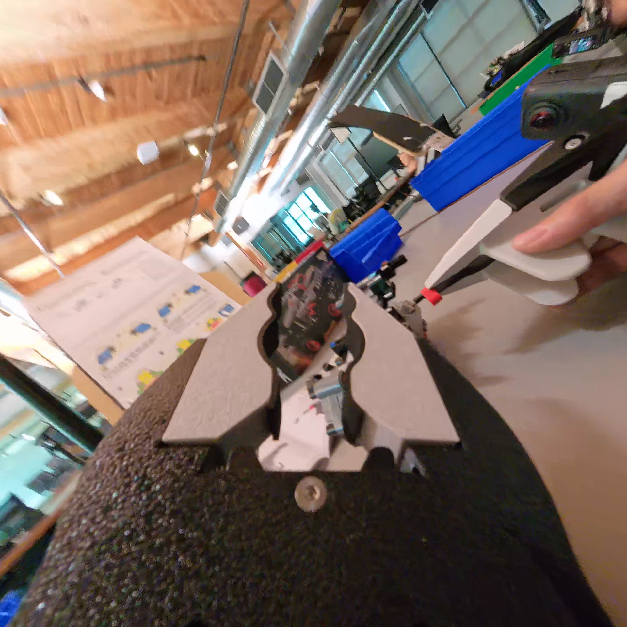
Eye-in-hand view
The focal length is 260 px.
Question: please estimate depth for pixel (x=617, y=577)
Answer: 0.092 m

Question: As seen in the photo, which lies farther from the camera: pixel (x=399, y=3) or pixel (x=76, y=18)?
Answer: pixel (x=399, y=3)

Question: Is pixel (x=99, y=269) at less than 0.3 m from the camera? (yes/no)
Answer: no

Question: Could you estimate how far pixel (x=623, y=93) is from the camera?
Answer: 0.159 m

Question: Which is nearer in depth, pixel (x=100, y=27) or pixel (x=579, y=230)?
Answer: pixel (x=579, y=230)

Question: Distance of pixel (x=76, y=18) relative to pixel (x=399, y=3)?
Answer: 4.973 m

